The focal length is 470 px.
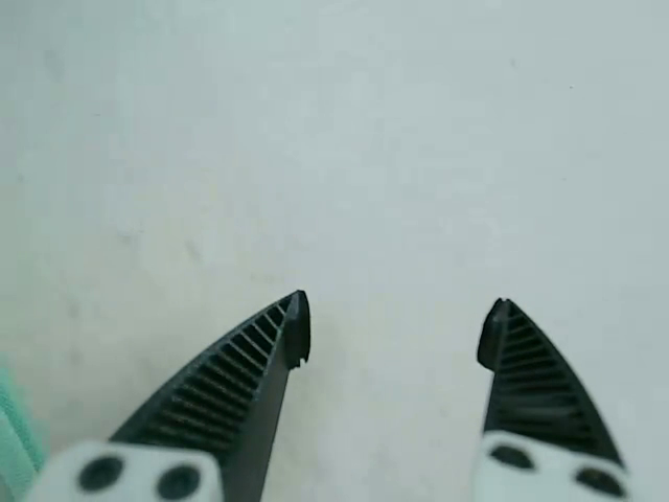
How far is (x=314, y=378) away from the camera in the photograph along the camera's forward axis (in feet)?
0.717

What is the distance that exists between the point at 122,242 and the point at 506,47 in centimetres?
27.7

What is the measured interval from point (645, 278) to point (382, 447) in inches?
6.20

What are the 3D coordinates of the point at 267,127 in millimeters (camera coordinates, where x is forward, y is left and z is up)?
(294, 49, 77)

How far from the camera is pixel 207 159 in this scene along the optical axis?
28.3 centimetres

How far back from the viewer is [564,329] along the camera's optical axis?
22.7 centimetres

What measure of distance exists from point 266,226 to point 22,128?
0.592ft

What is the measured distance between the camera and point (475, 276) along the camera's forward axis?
0.240 metres

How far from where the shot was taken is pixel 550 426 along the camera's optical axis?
8.6 centimetres

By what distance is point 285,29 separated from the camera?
13.33 inches

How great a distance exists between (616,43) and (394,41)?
0.153 metres

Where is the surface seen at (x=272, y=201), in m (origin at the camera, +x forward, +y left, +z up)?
(0.266, 0.042, 0.028)

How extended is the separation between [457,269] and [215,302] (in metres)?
0.124

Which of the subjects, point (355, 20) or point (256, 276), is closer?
point (256, 276)

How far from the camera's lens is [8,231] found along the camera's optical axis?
0.263 meters

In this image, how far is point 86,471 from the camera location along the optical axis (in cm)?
7.2

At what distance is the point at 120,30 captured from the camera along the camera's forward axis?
1.128 ft

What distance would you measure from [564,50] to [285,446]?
0.306 meters

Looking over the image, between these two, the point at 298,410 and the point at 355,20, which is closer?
the point at 298,410

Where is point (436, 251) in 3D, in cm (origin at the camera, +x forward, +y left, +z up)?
(24.7, -4.7, 0.0)
